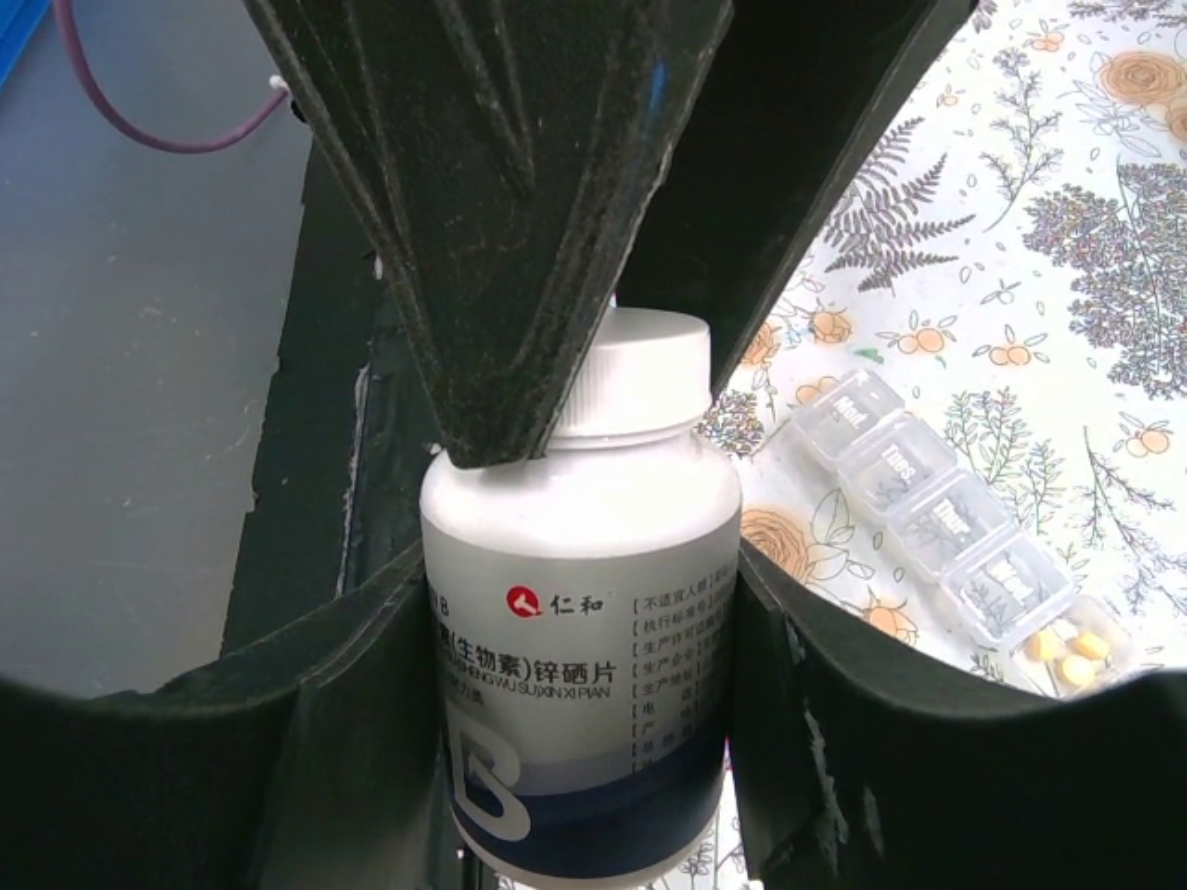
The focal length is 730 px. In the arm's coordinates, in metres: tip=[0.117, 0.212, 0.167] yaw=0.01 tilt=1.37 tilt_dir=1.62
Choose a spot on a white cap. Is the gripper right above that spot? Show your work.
White cap: at (640, 381)
Spot straight below the gripper: (587, 546)
Gap right in the image ~ 0.018 m
Gap up in the image ~ -0.001 m
Image right, in the arm's axes = (cos(yaw), sin(yaw)) = (cos(0.01), sin(0.01)) = (1.000, 0.010)
Image up, in the arm's axes = (-sin(yaw), cos(yaw)) = (-0.010, 1.000)
Move = gap right * image right + gap up * image up = 0.018 * (1.000, 0.010) + (-0.001) * (-0.010, 1.000) = (0.018, -0.001) m
Goal = tip + move = (0.117, 0.212) + (0.018, -0.001) = (0.135, 0.211) m
Distance to move = sqrt(0.018**2 + (-0.001)**2) = 0.018 m
Lined up (within 0.02 m)? 0.018 < 0.02, so yes
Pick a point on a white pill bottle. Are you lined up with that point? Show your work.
White pill bottle: at (583, 564)
Spot straight below the gripper: (587, 546)
Gap right in the image ~ 0.009 m
Gap up in the image ~ -0.022 m
Image right, in the arm's axes = (cos(yaw), sin(yaw)) = (cos(0.01), sin(0.01)) = (1.000, 0.010)
Image up, in the arm's axes = (-sin(yaw), cos(yaw)) = (-0.010, 1.000)
Move = gap right * image right + gap up * image up = 0.009 * (1.000, 0.010) + (-0.022) * (-0.010, 1.000) = (0.009, -0.022) m
Goal = tip + move = (0.117, 0.212) + (0.009, -0.022) = (0.126, 0.190) m
Distance to move = sqrt(0.009**2 + (-0.022)**2) = 0.024 m
Lined up (within 0.02 m)? 0.024 >= 0.02, so no
